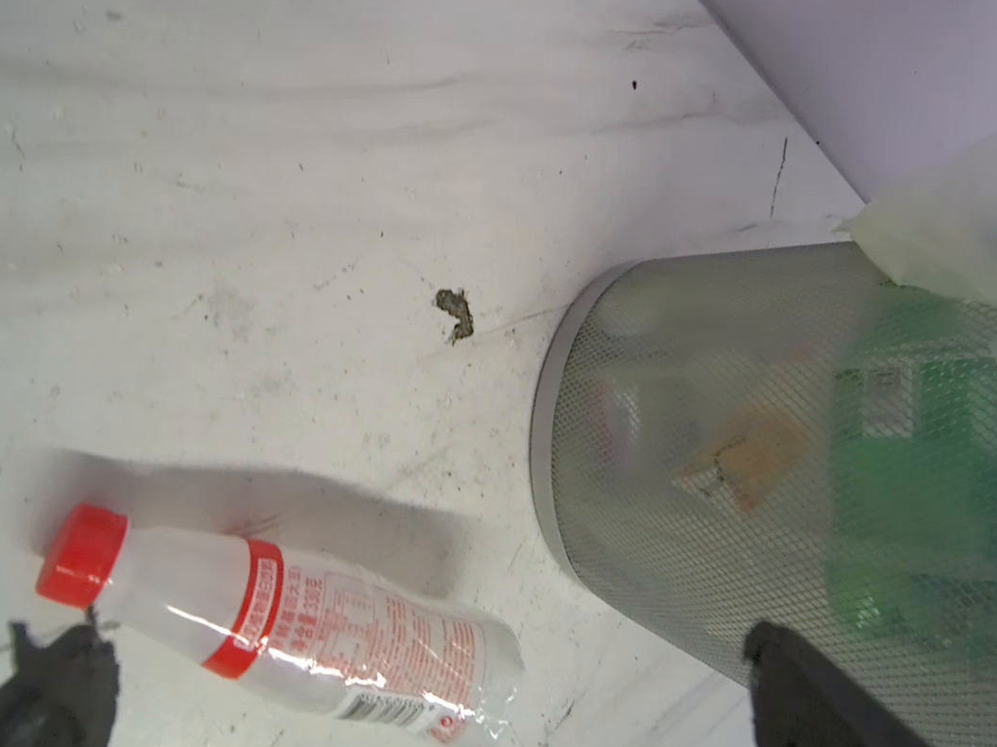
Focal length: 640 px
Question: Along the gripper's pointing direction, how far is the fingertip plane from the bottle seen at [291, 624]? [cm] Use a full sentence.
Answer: The axial distance from the jaws to the bottle seen at [291, 624] is 9.7 centimetres.

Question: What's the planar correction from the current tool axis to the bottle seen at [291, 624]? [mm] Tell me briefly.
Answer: You'd move 54 millimetres left and 116 millimetres down.

